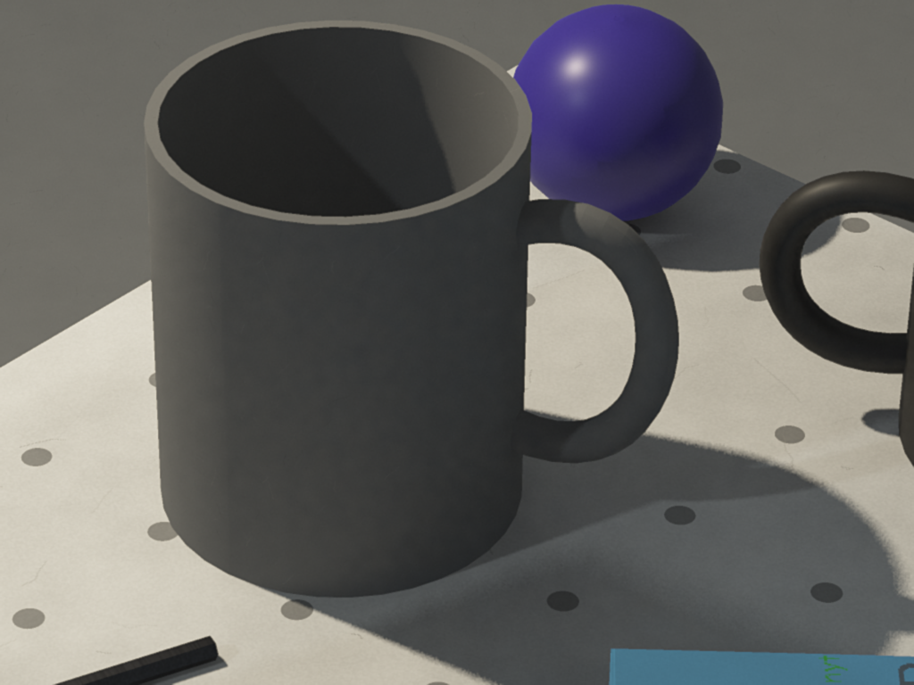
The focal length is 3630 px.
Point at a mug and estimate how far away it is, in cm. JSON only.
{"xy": [361, 326], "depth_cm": 78.7}
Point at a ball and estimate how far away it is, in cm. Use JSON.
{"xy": [620, 110], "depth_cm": 92.1}
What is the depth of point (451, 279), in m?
0.789
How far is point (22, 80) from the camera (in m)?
2.794
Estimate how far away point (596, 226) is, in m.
0.799
